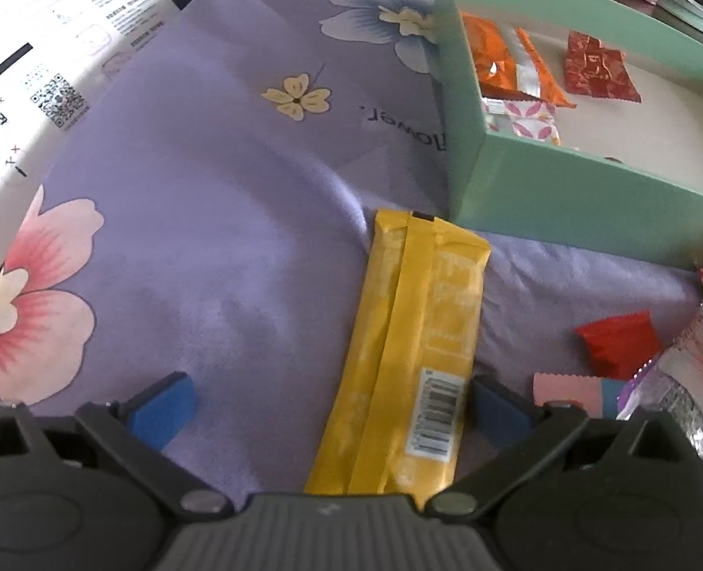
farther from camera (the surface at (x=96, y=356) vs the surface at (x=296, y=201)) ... The surface at (x=296, y=201)
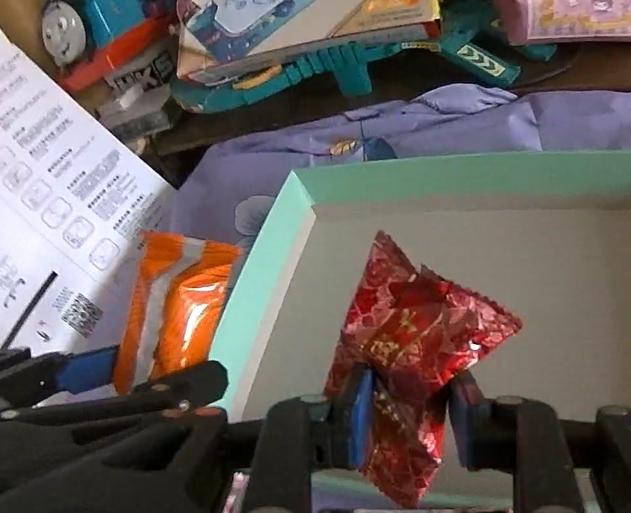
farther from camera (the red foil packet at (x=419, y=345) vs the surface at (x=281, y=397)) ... The surface at (x=281, y=397)
